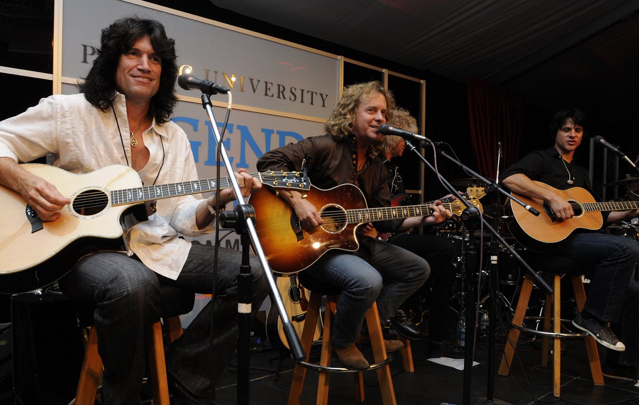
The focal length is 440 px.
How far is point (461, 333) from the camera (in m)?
4.020
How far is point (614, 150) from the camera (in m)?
3.303
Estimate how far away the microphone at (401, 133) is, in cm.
224.4
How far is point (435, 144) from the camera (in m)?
2.244
